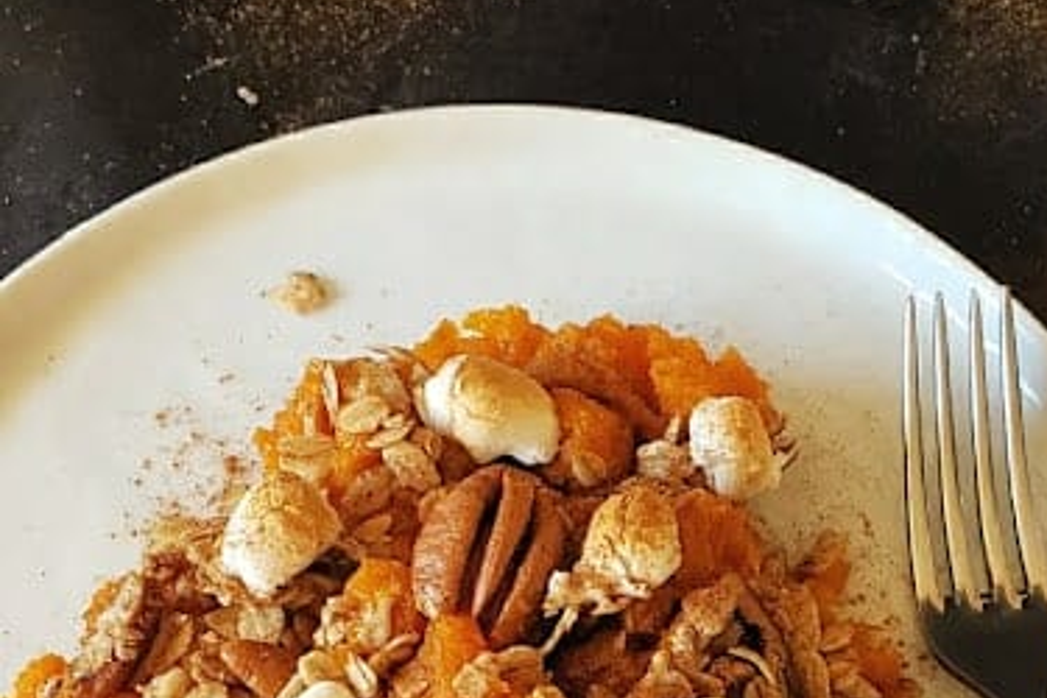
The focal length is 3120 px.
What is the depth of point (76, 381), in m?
0.520
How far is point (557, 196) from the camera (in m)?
0.525
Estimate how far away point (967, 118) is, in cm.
56.5
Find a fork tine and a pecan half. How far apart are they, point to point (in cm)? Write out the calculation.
Fork tine: at (917, 473), depth ≈ 50.3 cm
Pecan half: at (489, 551), depth ≈ 46.5 cm
Offset across the image ≈ 6.9 cm
Depth offset = 50.3 - 46.5 = 3.8 cm
Distance = √(offset across the image² + depth offset²) = √(6.9² + 3.8²) = 7.9 cm
